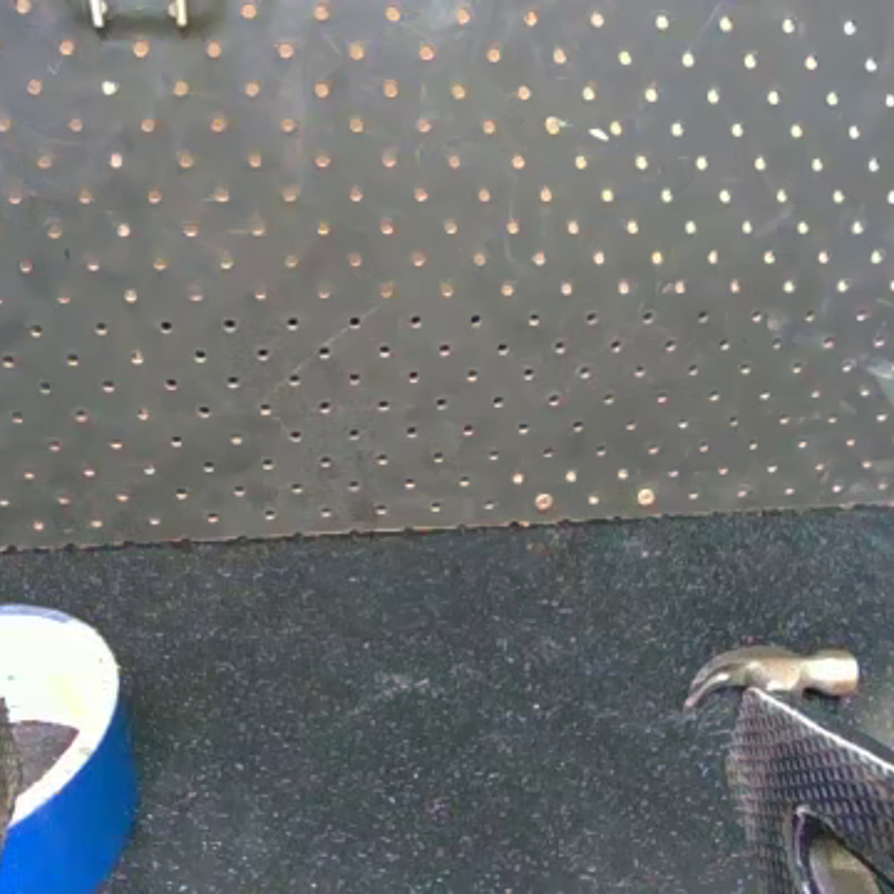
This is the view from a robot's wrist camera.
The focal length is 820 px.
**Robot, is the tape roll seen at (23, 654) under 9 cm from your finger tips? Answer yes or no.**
No.

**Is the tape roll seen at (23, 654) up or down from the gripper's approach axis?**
Down.

